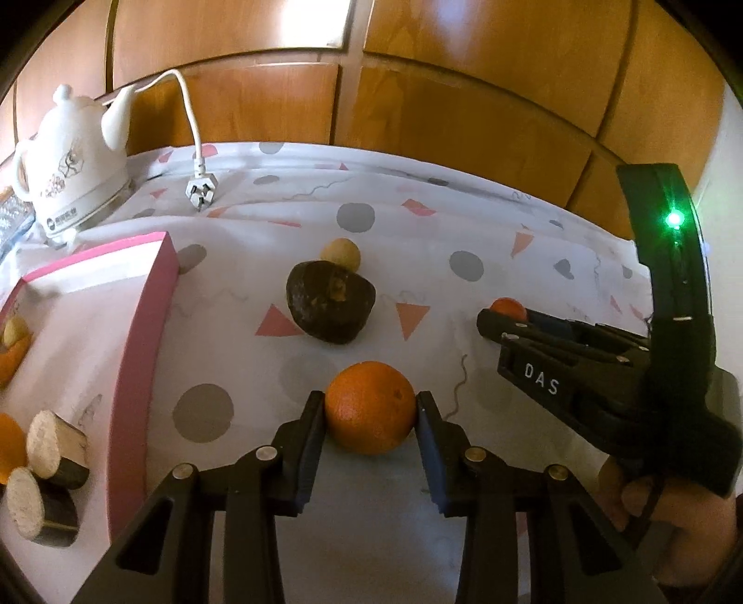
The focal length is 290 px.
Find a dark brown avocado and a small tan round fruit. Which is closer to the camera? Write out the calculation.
Dark brown avocado: pixel (331, 307), depth ~ 14.1 cm
Small tan round fruit: pixel (342, 253), depth ~ 17.9 cm
Comparison: 14.1 < 17.9
Closer: dark brown avocado
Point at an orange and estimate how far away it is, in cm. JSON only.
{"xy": [370, 407], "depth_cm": 9.7}
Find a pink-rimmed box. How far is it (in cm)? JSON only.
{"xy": [140, 353], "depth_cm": 10.2}
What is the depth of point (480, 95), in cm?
26.0
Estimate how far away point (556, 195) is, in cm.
35.6
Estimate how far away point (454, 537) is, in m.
0.09
